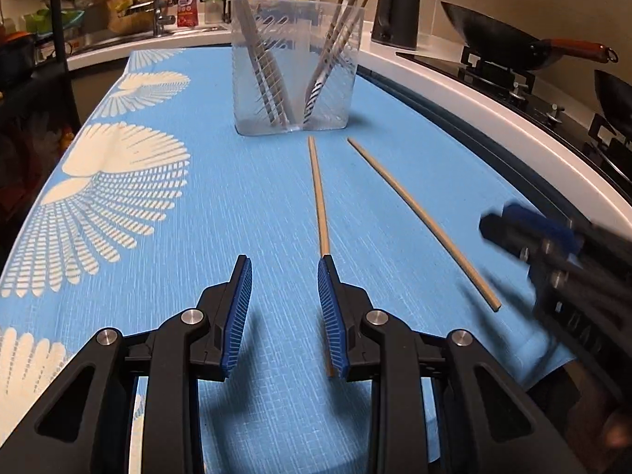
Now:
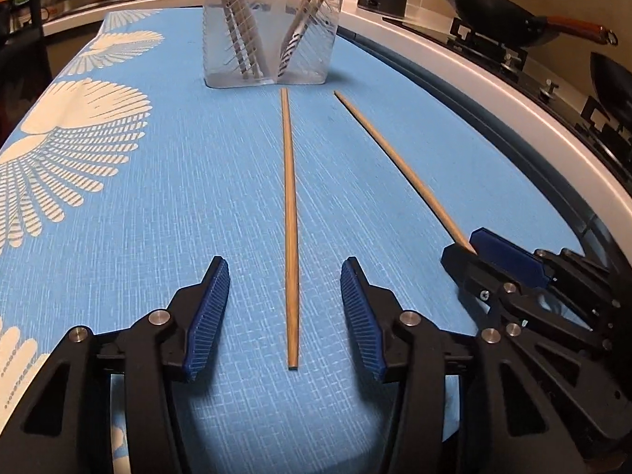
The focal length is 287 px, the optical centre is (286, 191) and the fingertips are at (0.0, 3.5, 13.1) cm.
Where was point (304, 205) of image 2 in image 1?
[334, 245]
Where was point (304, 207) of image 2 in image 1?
[335, 246]
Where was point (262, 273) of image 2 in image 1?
[302, 301]
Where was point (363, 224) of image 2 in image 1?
[384, 260]
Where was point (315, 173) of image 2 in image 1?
[342, 217]
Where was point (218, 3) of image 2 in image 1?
[246, 56]
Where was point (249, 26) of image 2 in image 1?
[276, 79]
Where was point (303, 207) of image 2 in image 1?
[333, 247]
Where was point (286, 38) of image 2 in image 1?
[309, 87]
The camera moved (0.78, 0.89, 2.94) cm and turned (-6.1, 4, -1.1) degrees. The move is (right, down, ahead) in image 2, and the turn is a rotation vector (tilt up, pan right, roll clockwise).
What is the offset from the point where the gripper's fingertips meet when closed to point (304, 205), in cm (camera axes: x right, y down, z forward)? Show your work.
Match in image 1: (334, 245)
Lens distortion: too large to triangulate
Depth: about 16.1 cm
Right of the camera = (x - centre x) * depth / focal length = (304 - 286) * 16.1 / 287 = 1.0 cm
Down from the camera = (y - centre y) * depth / focal length = (205 - 191) * 16.1 / 287 = 0.8 cm
Offset = (right, down, depth) - fingertips = (1.0, 0.8, 16.1) - (0.0, 3.5, 13.1) = (1.0, -2.7, 3.0) cm
Between the fingers? no
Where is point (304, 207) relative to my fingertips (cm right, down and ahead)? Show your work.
Match in image 1: (335, 246)
Lens distortion: small
Without the rotation = (335, 246) rotated by (6.1, -4, 1.1) degrees = (313, 215)
Shift in x = 313 - 304 = 9 px, too small to triangulate
Depth: about 16.0 cm
Right of the camera = (x - centre x) * depth / focal length = (304 - 286) * 16.0 / 287 = 1.0 cm
Down from the camera = (y - centre y) * depth / focal length = (207 - 191) * 16.0 / 287 = 0.9 cm
Offset = (right, down, depth) - fingertips = (1.0, 0.9, 16.0) - (0.0, 3.5, 13.1) = (1.0, -2.6, 2.9) cm
Between the fingers? no
